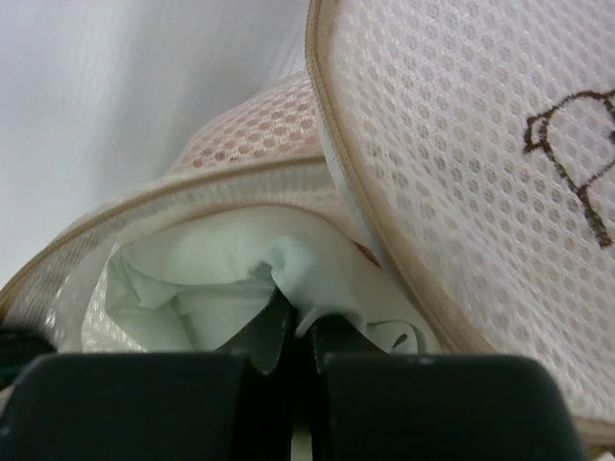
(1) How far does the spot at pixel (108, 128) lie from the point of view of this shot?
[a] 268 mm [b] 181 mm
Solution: [b]
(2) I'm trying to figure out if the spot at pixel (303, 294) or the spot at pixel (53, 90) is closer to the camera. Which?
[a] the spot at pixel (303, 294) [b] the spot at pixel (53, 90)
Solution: [a]
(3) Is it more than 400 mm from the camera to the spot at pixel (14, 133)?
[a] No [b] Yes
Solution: [a]
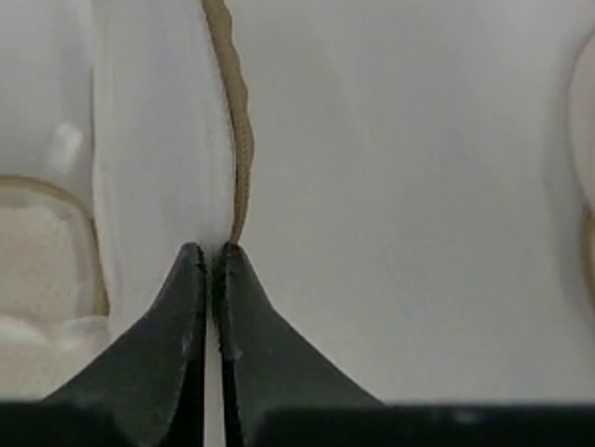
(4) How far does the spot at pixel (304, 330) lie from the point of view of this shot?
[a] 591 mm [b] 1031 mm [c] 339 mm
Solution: [c]
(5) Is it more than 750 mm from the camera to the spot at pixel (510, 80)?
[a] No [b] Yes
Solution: [a]
